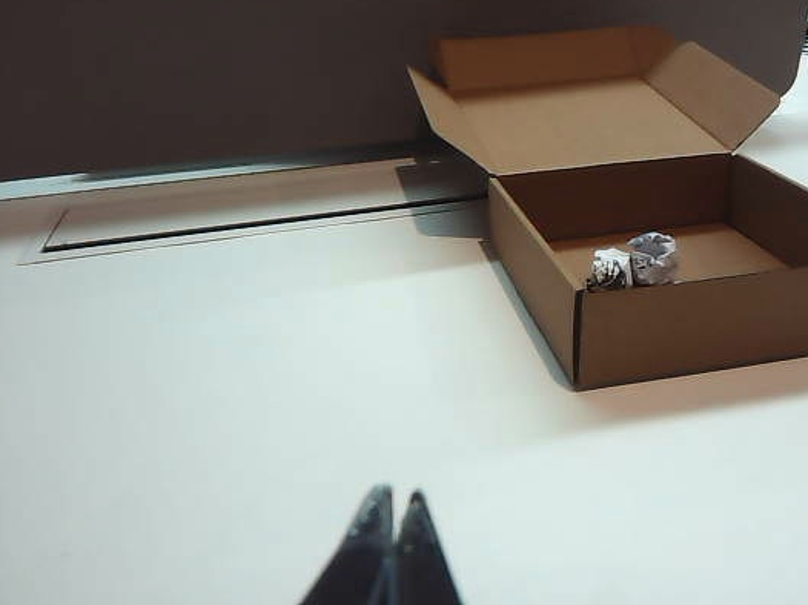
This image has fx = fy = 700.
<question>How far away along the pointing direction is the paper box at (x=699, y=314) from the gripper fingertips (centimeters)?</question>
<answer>24.7 cm or so.</answer>
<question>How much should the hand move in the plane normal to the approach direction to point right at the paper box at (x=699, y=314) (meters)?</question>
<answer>The gripper should go 0.133 m right and 0.140 m down.</answer>
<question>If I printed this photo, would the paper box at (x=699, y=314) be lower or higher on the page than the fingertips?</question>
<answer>The paper box at (x=699, y=314) is higher in the photo.</answer>
